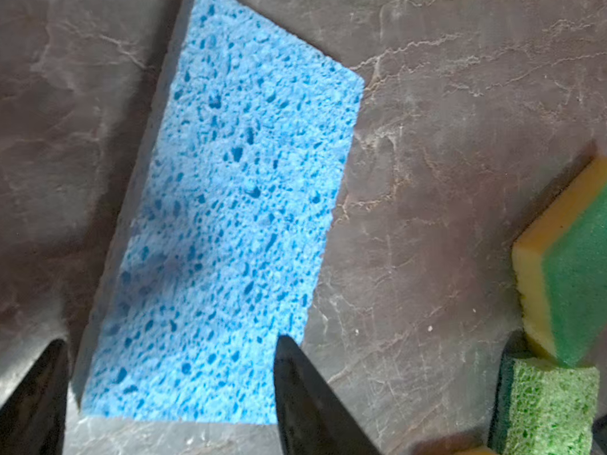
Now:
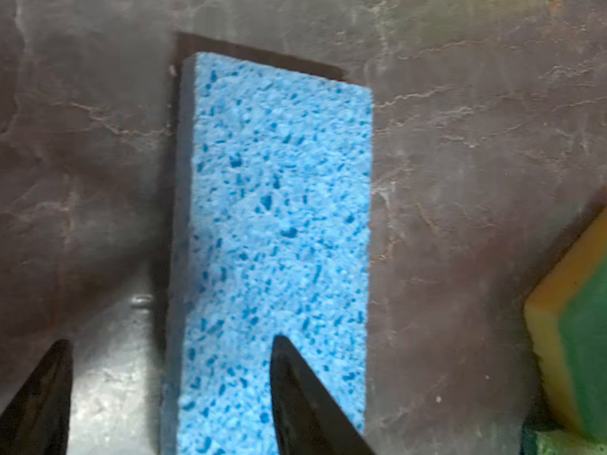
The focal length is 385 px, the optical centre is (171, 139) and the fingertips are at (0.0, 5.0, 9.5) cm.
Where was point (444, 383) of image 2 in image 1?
[436, 314]
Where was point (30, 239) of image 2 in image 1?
[63, 167]
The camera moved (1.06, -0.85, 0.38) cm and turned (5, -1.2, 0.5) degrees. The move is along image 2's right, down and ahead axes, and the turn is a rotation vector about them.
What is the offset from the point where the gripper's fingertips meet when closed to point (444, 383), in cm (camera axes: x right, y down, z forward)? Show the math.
In image 1: (436, 314)
Lens distortion: small, but non-square pixels can throw off triangulation
Depth ≈ 17.9 cm
Right of the camera ≈ 12.7 cm
Down from the camera ≈ 10.7 cm
From the fingertips = (right, down, depth) − fingertips = (12.7, 10.7, 17.9) − (0.0, 5.0, 9.5) = (12.7, 5.7, 8.4) cm
Is that point where the fingertips would close? no
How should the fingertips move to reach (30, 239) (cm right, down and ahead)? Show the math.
In image 1: (63, 167)
Lens distortion: small
With the camera's turn undone = (63, 167) rotated by (-5, 1.2, -0.5) degrees = (71, 202)
Parallax in x = 71 − 30 = 41 px
Pixels from centre = 71 − 171 = -100 px
Depth = (focal length × move right − pixels from centre × move ahead) / parallax = (385 × 1.06 − (-100) × 0.38) / 41 = (408.1 − (-38)) / 41 = 446.1 / 41 = 10.9 cm
Right of the camera = (x − centre x) × depth / focal length = (30 − 171) × 10.9 / 385 = -4.0 cm
Down from the camera = (y − centre y) × depth / focal length = (239 − 139) × 10.9 / 385 = 2.8 cm
From the fingertips = (right, down, depth) − fingertips = (-4.0, 2.8, 10.9) − (0.0, 5.0, 9.5) = (-4.0, -2.2, 1.4) cm
Is that point where the fingertips would close? no
